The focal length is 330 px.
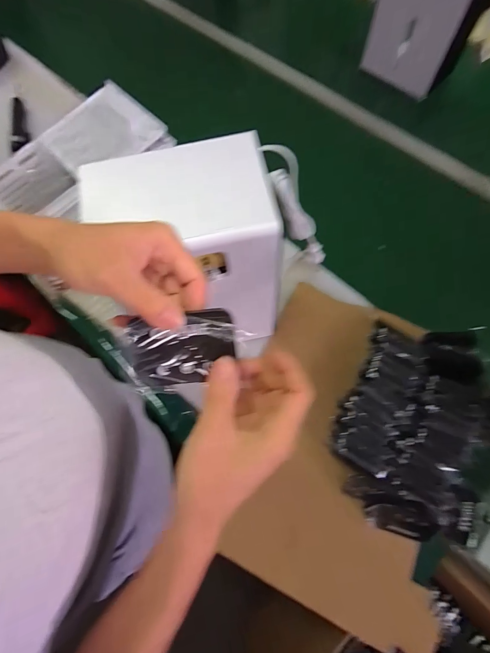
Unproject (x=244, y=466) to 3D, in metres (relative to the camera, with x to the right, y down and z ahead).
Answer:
(0.000, 0.100, 0.233)

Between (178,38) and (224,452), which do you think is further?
(178,38)

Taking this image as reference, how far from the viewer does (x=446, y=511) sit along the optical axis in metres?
0.478

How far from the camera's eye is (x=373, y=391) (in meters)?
0.550

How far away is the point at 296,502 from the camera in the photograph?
1.820ft

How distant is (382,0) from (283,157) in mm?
889

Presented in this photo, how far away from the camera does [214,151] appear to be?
0.387 m

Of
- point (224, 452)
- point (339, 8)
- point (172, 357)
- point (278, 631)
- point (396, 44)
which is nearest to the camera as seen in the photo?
point (224, 452)

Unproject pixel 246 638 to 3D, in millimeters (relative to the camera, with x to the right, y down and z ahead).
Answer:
(3, 578, 605)

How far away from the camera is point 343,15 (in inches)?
41.09

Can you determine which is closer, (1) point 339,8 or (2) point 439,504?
(2) point 439,504

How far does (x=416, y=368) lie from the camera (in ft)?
1.814

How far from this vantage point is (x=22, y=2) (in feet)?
4.199

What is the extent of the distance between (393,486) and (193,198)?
51.0cm

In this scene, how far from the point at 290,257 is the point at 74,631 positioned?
637 mm

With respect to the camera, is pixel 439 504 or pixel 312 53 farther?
pixel 312 53

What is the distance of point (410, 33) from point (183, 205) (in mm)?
898

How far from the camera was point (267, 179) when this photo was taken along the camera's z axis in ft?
1.418

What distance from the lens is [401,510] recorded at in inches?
19.21

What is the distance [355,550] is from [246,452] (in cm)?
40.7

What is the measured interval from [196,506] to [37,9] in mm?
1905

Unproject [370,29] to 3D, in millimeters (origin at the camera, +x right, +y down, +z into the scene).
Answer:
(373, -881, 972)

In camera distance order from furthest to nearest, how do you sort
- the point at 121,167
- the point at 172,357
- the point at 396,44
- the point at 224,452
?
the point at 396,44 → the point at 121,167 → the point at 172,357 → the point at 224,452
